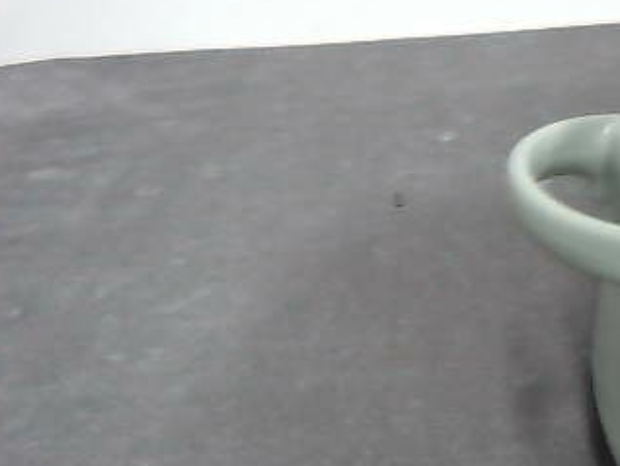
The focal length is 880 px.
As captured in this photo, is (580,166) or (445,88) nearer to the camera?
(580,166)

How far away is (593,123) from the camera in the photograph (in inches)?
8.70

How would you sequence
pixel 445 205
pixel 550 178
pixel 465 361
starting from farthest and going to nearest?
1. pixel 445 205
2. pixel 465 361
3. pixel 550 178

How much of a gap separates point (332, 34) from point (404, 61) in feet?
0.27

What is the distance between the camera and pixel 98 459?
0.33m

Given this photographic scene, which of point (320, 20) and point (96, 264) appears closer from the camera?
point (96, 264)

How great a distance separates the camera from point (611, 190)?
0.22 m

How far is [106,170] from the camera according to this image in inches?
22.18

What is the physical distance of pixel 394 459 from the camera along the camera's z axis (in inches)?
11.98

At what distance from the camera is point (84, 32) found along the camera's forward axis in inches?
29.89

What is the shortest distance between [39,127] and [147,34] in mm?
152

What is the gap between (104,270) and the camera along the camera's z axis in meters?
0.45

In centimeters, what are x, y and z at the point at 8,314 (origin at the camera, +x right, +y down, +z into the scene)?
(-13.5, 3.8, 42.6)

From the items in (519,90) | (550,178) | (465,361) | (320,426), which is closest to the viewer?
(550,178)

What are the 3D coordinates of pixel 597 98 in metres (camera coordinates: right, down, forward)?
(0.190, -0.090, 0.577)

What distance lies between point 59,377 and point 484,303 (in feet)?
0.59

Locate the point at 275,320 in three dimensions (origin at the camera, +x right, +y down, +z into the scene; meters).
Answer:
(-0.015, 0.039, 0.393)

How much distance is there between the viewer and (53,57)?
30.76 inches

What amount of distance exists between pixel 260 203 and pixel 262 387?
16.6 cm

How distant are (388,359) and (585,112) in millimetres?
281

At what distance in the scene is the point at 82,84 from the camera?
0.72 meters

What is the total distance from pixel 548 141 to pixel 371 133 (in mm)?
357

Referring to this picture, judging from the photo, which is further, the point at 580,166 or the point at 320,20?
the point at 320,20
